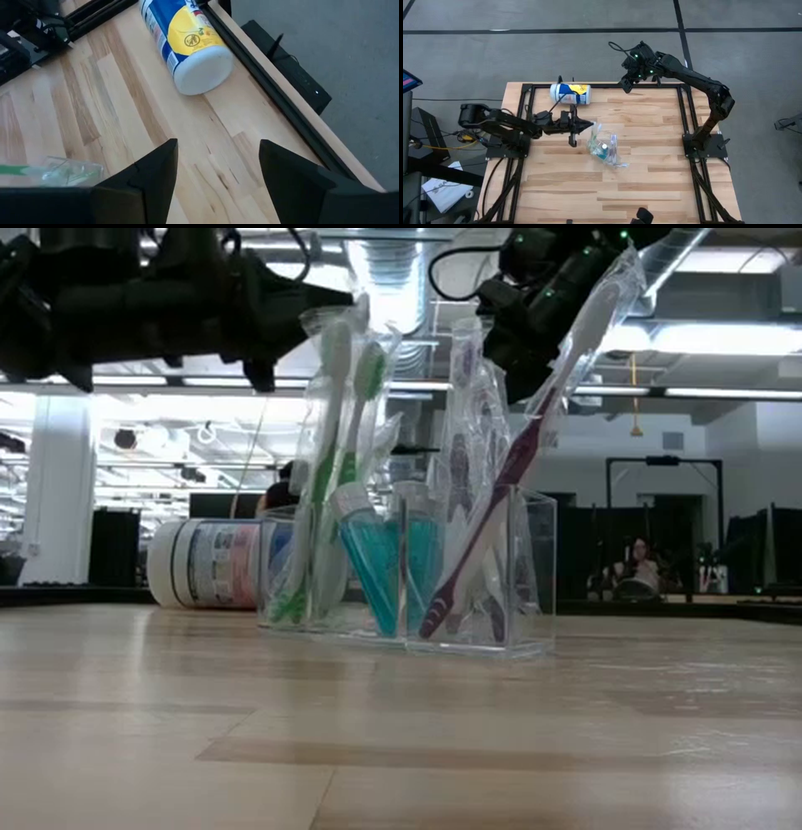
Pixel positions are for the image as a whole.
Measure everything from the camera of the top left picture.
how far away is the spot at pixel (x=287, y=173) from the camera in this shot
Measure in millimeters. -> 78 millimeters
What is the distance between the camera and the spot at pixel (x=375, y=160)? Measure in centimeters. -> 103.4 centimeters
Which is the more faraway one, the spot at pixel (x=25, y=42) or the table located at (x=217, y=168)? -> the spot at pixel (x=25, y=42)
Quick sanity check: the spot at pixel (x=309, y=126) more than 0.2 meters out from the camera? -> yes
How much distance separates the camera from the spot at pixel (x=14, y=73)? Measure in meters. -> 0.515 meters
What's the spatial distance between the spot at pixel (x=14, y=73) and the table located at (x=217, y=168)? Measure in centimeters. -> 56.7 centimeters
